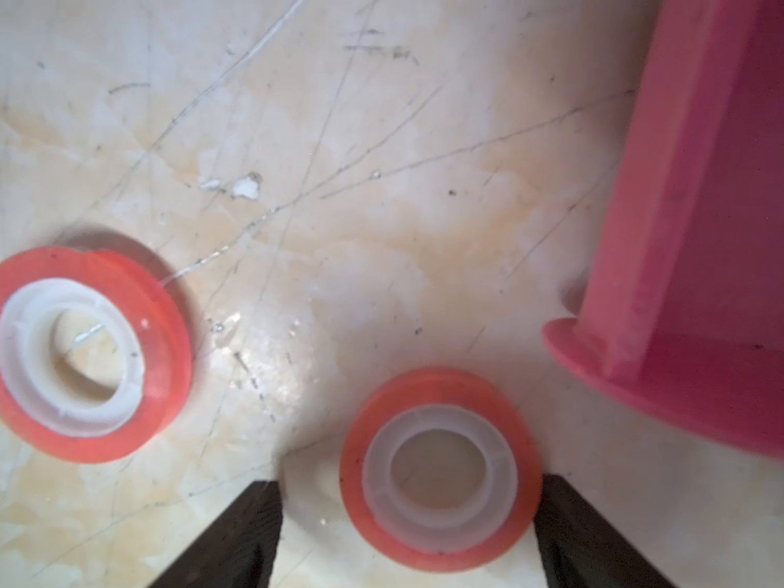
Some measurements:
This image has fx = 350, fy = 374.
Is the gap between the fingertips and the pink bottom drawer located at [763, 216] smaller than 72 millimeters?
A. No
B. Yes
A
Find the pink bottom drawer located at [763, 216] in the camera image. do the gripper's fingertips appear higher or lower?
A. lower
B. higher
A
